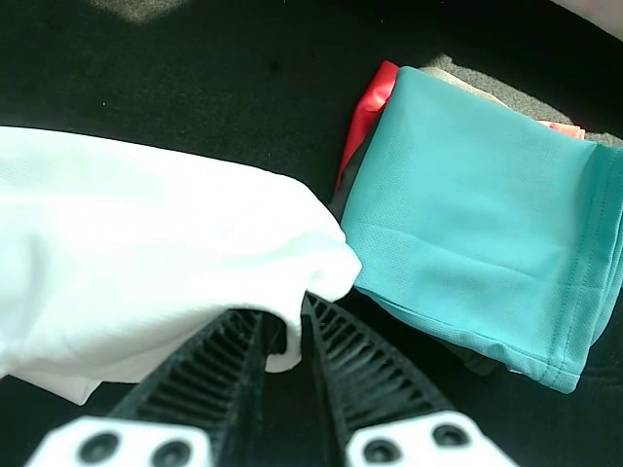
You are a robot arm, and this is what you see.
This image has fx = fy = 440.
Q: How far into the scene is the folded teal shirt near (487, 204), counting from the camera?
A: 247 millimetres.
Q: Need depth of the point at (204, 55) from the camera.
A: 288 millimetres.
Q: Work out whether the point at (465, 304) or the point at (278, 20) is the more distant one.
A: The point at (278, 20).
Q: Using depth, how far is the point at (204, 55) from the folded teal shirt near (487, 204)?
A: 198 millimetres.
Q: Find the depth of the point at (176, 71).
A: 280 millimetres.
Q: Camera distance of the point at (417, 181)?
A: 239 millimetres.
